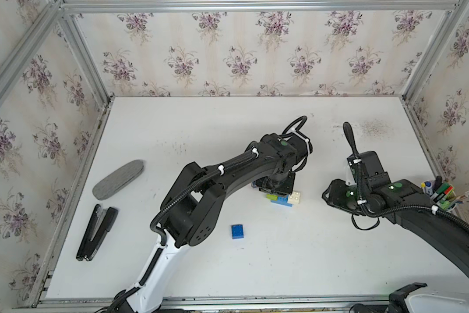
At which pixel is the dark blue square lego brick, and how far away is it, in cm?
(237, 229), 87.8 cm
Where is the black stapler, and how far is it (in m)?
(103, 220), 0.881 m
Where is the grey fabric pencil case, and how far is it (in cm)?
(113, 182), 94.6 cm
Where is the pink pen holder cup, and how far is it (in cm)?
(444, 196), 84.8 cm
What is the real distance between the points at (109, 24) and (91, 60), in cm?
15.8
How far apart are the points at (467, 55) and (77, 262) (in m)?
1.248
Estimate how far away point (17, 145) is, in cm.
80.5
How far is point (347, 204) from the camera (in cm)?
75.4
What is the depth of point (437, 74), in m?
1.117
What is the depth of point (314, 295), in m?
0.800
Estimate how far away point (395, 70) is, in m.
1.184
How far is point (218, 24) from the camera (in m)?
1.046
